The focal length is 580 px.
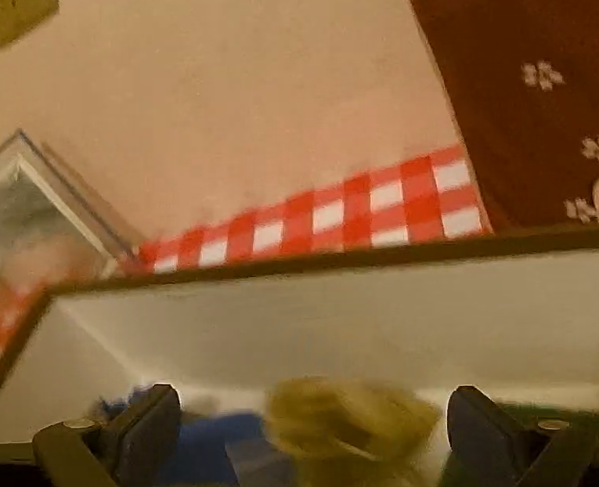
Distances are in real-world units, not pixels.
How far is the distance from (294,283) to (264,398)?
0.409 feet

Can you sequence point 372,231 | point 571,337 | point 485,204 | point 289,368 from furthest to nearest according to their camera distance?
point 372,231 → point 289,368 → point 485,204 → point 571,337

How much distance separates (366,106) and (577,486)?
0.417 metres

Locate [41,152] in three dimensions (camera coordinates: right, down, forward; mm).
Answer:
(-239, -85, 501)

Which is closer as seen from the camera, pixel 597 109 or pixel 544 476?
pixel 544 476

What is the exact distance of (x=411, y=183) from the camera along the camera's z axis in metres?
0.458

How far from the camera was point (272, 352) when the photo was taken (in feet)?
1.080

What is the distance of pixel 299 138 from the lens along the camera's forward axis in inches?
19.36

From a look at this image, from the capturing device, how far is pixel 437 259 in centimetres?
23.6

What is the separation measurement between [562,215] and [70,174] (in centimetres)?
45.6

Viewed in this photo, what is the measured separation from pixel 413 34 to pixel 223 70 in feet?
0.505

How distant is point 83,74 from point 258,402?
0.316 metres

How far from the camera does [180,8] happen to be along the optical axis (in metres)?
0.426

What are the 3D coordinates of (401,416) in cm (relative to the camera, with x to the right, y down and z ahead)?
(5.2, 8.9, 28.8)

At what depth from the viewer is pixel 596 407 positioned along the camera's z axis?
0.784ft

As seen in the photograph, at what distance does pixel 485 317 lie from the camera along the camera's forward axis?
0.250 metres

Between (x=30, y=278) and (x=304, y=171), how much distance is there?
0.268 metres

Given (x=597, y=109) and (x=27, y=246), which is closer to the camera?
(x=597, y=109)

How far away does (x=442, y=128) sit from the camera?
1.519ft

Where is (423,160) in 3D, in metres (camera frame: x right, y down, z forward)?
(0.101, -0.068, 0.471)

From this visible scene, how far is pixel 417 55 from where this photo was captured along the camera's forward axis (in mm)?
429

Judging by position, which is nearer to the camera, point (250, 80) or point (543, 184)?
point (543, 184)

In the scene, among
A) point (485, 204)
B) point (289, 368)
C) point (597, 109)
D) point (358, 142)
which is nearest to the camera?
point (597, 109)
